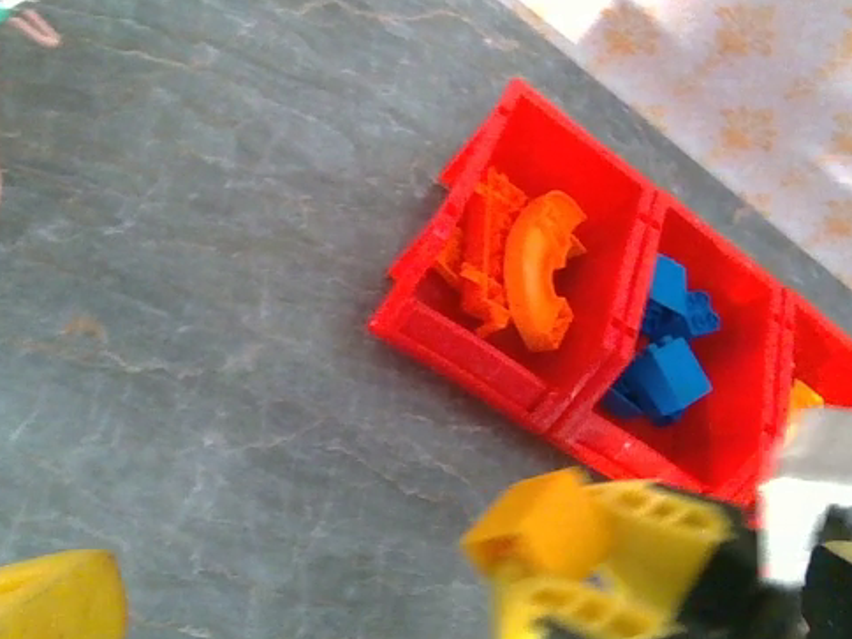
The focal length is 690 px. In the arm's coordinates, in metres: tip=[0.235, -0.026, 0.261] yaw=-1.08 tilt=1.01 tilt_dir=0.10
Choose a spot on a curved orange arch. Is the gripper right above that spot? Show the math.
Curved orange arch: at (537, 264)
Where the gripper would land: (162, 634)
Offset right in the picture ~ 0.166 m
Offset up in the picture ~ 0.197 m
Picture right, in the arm's axes = (cos(yaw), sin(yaw)) = (cos(-1.08), sin(-1.08)) = (0.471, -0.882)
Picture up, in the arm's axes = (-sin(yaw), cos(yaw)) = (0.882, 0.471)
Move = offset right * picture right + offset up * picture up = 0.166 * (0.471, -0.882) + 0.197 * (0.882, 0.471) = (0.252, -0.054) m
New position = tip + move = (0.235, -0.026) + (0.252, -0.054) = (0.487, -0.080) m
Distance to move = sqrt(0.252**2 + (-0.054)**2) = 0.258 m
Lined up (within 0.02 m)? 0.258 >= 0.02, so no
